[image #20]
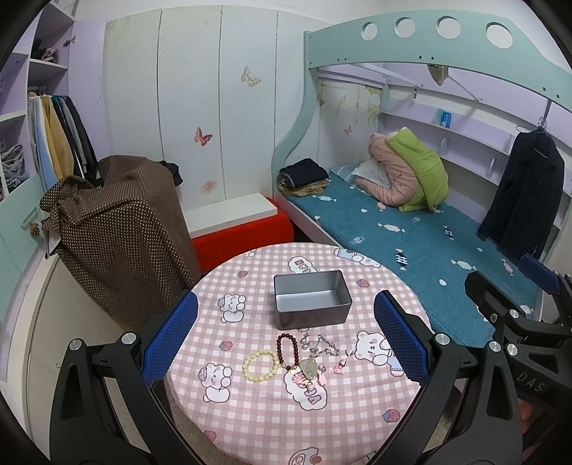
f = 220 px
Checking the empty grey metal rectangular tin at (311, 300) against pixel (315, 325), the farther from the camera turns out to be the empty grey metal rectangular tin at (311, 300).
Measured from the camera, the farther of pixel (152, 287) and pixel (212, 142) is pixel (212, 142).
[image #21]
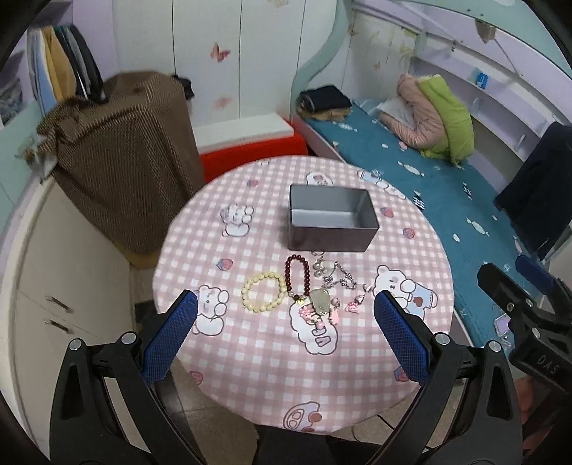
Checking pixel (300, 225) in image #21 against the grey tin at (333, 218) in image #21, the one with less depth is pixel (300, 225) in image #21.
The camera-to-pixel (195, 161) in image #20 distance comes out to 1.33 m.
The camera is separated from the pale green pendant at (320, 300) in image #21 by 0.32 m.
